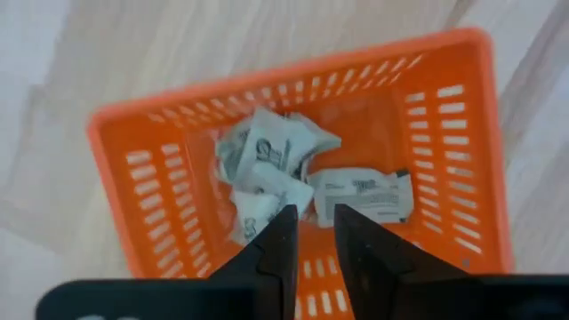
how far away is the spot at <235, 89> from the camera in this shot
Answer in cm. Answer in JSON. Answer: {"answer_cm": 10.8}
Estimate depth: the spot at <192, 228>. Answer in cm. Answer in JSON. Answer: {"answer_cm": 15.7}
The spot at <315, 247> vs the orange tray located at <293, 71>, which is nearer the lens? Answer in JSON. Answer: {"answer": "orange tray located at <293, 71>"}
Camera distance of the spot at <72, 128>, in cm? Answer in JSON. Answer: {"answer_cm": 16.6}
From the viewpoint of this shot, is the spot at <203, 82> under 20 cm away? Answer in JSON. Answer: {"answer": true}
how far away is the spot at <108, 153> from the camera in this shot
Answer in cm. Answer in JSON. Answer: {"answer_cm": 11.1}
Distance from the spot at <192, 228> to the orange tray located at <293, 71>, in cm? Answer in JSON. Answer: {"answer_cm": 10.2}
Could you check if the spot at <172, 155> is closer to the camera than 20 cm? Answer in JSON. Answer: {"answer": true}
